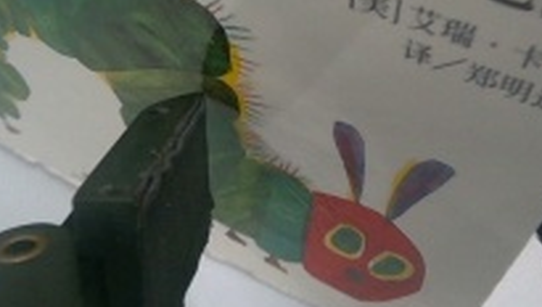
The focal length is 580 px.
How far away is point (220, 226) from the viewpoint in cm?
13.7

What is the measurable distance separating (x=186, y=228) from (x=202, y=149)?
12 mm

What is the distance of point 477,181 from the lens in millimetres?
73

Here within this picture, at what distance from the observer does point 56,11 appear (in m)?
0.095

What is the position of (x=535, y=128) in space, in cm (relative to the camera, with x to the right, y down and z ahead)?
(2.9, -0.3, 6.1)

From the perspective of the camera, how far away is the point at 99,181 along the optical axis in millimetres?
72

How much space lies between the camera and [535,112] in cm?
5.9

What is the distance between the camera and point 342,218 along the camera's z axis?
0.314 ft

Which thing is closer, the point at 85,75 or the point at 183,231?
the point at 183,231

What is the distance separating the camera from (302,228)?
10.8cm

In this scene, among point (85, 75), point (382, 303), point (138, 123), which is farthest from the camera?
point (382, 303)

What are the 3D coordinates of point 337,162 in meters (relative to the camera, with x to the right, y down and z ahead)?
(0.010, 0.001, 0.085)

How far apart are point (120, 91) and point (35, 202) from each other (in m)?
0.094

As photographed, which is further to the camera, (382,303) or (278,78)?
(382,303)

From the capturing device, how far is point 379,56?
0.064 metres

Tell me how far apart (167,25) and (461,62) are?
42 millimetres

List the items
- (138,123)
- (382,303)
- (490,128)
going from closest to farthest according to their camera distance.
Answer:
(490,128) → (138,123) → (382,303)

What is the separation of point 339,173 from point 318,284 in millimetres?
63

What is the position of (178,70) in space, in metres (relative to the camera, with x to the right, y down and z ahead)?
(-0.014, -0.013, 0.088)

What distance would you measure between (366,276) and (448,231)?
30mm

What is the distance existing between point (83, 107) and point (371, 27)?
0.083m

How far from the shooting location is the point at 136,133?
0.271 ft
